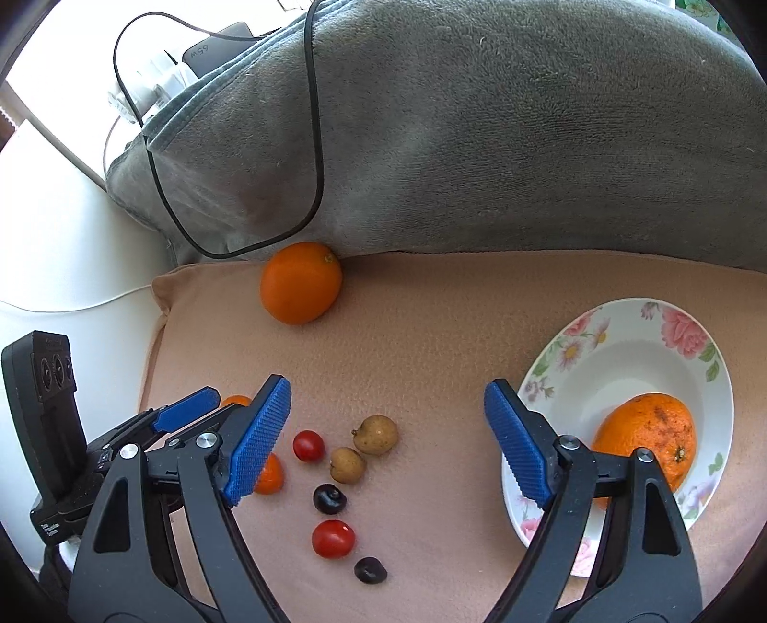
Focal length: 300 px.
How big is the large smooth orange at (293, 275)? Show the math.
Real size ~ 6.1 cm
Edges: (274, 255), (327, 309)
Apparent size = sqrt((327 - 274)**2 + (309 - 255)**2) = 76 px
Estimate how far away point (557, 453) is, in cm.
6.4
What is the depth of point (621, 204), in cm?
11.6
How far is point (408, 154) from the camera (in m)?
0.13
